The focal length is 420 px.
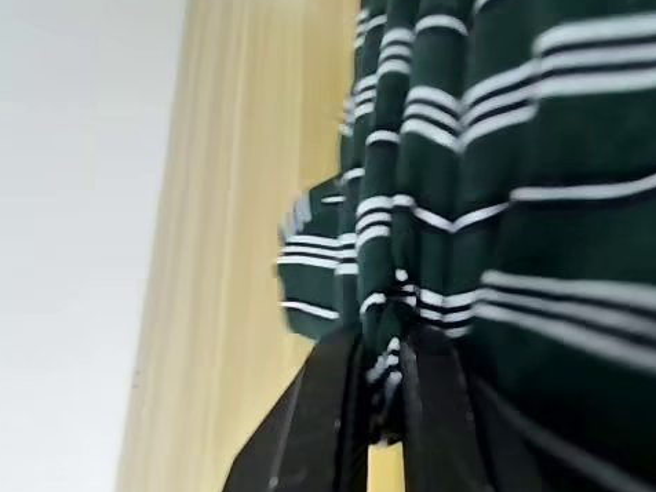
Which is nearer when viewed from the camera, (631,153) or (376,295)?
(631,153)

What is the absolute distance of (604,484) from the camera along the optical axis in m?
0.065

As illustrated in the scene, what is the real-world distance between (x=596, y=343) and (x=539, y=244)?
0.80 inches

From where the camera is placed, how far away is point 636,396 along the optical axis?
2.47 inches

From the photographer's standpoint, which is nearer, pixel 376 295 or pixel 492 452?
pixel 492 452

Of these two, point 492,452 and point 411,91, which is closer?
point 492,452

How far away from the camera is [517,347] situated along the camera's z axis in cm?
7.8

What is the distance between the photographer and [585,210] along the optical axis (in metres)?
0.071

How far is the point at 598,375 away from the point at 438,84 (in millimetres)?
72

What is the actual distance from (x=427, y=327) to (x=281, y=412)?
3.4cm

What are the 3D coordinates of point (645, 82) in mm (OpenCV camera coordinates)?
(54, -28, 69)

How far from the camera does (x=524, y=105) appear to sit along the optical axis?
0.277 feet

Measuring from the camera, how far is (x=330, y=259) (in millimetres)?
139

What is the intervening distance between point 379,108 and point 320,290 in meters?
0.061

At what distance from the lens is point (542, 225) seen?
3.00 inches

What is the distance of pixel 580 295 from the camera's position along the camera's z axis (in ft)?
0.229

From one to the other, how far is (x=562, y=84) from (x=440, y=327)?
0.054m

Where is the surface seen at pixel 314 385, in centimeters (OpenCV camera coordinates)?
(-0.2, 2.3, 6.7)

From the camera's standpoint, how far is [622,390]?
6.5cm

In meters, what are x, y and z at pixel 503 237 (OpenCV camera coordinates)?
(0.036, -0.002, 0.082)
